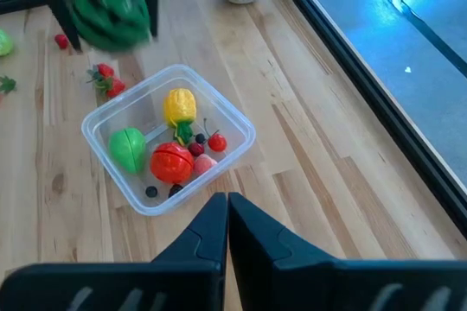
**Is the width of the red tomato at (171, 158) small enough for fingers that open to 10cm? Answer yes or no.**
yes

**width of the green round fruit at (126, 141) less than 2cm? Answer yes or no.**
no

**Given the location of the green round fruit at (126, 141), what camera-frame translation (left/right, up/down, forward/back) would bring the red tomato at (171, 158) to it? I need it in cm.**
left: 6.1cm, up: 2.2cm, forward: 2.1cm

